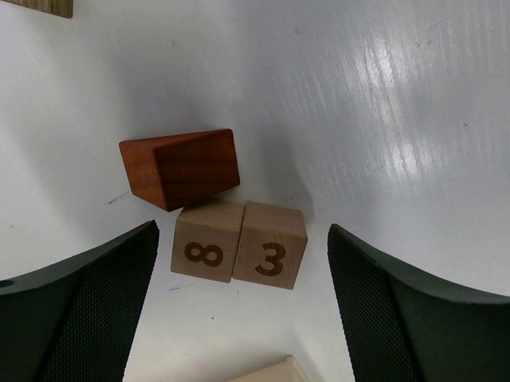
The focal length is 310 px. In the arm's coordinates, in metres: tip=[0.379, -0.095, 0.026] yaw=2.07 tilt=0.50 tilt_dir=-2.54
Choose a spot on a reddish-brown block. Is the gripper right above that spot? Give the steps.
Reddish-brown block: pixel (182, 167)
Spot straight below the gripper: (241, 229)
Error right in the picture ≈ -0.026 m
Error up in the picture ≈ 0.031 m
Picture right, in the arm's axes = (cos(yaw), sin(yaw)) = (cos(2.07), sin(2.07)) = (-0.479, 0.878)
Picture up, in the arm's axes = (-sin(yaw), cos(yaw)) = (-0.878, -0.479)
Move = error right × picture right + error up × picture up = -0.026 × (-0.479, 0.878) + 0.031 × (-0.878, -0.479) = (-0.015, -0.038) m
New position = tip + move = (0.379, -0.095) + (-0.015, -0.038) = (0.364, -0.133) m
Length of the move = √((-0.015)² + (-0.038)²) = 0.041 m
Lined up (within 0.02 m)? 0.041 ≥ 0.02, so no
